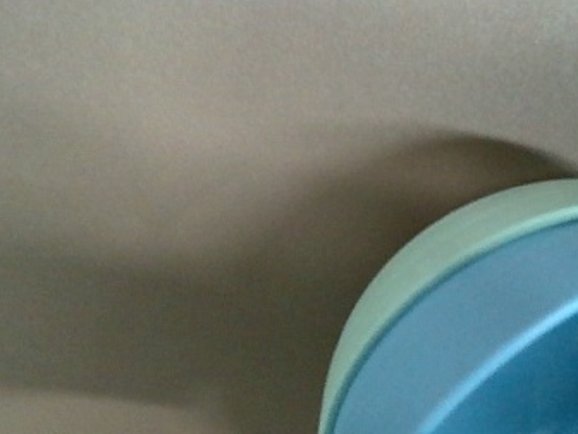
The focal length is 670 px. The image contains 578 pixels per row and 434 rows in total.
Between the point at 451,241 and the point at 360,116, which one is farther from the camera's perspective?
the point at 360,116

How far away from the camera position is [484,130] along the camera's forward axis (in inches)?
7.11

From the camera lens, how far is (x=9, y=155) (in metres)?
0.178

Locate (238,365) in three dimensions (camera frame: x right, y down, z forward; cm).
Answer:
(-1.5, 4.6, 20.8)

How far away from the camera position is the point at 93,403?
21.1 centimetres

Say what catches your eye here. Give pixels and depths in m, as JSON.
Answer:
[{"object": "green bowl", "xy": [424, 274], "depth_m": 0.145}]

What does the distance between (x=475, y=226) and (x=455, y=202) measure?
4.0 cm

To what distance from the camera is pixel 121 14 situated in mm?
165

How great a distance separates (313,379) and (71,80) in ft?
0.363

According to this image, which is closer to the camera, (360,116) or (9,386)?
(360,116)

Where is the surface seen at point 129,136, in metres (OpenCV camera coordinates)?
(-0.039, -0.019, 0.177)

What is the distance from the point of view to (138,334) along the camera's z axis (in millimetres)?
201

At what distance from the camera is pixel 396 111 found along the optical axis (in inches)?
6.97

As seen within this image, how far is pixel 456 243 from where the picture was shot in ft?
0.484

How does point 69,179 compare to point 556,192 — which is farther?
point 69,179

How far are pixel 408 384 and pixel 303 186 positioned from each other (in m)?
0.074

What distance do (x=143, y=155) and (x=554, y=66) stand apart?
0.110 meters

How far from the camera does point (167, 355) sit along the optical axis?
0.672ft
